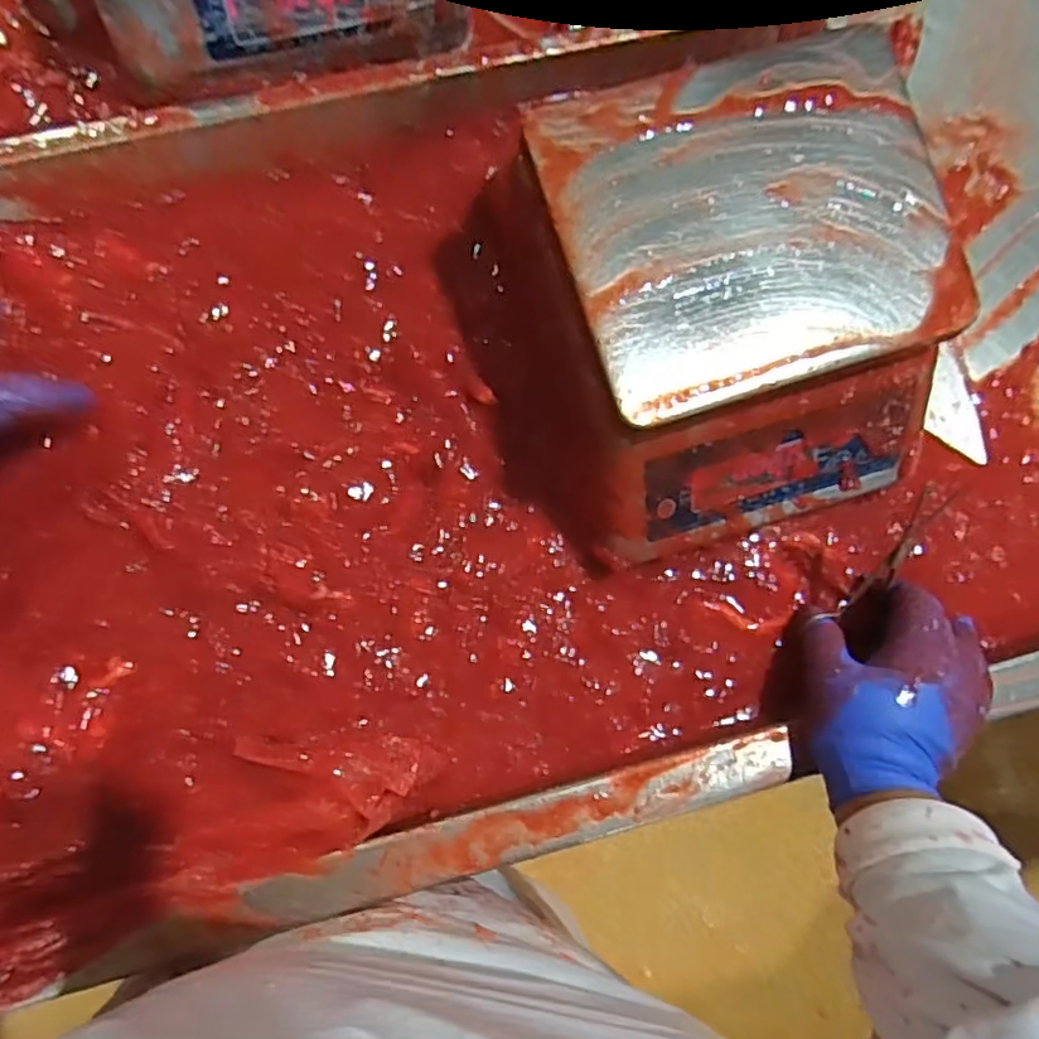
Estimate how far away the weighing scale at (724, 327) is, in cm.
44.9
